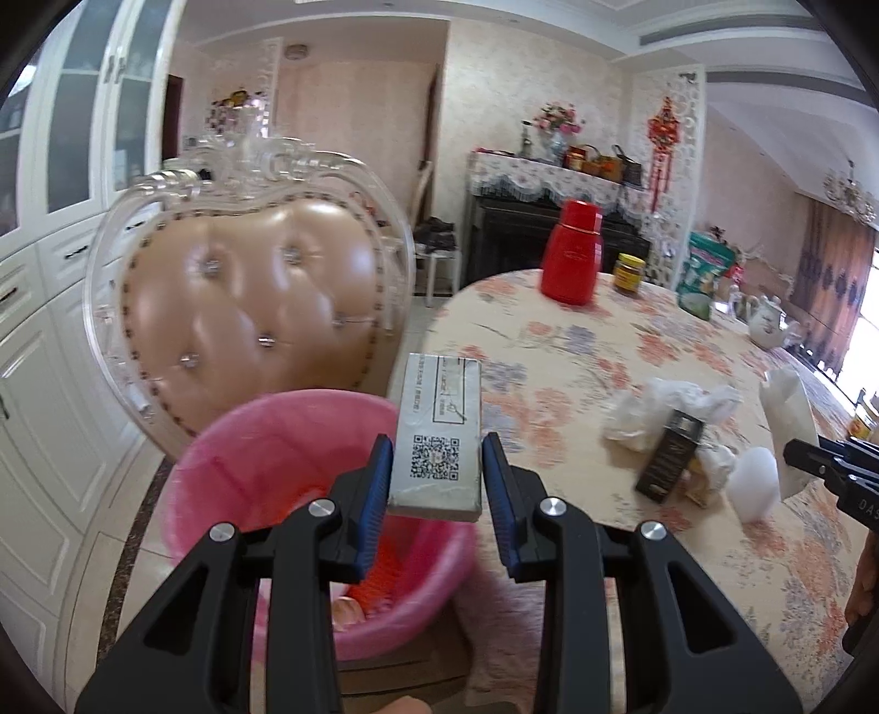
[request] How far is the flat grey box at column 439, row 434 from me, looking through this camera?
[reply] 12.2 cm from the camera.
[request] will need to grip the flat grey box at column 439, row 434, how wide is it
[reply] Around 3.1 cm, I'd say.
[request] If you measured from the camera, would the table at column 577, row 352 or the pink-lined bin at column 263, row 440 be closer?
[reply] The pink-lined bin is closer.
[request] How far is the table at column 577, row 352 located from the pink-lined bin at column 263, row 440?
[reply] Looks like 47.0 cm.
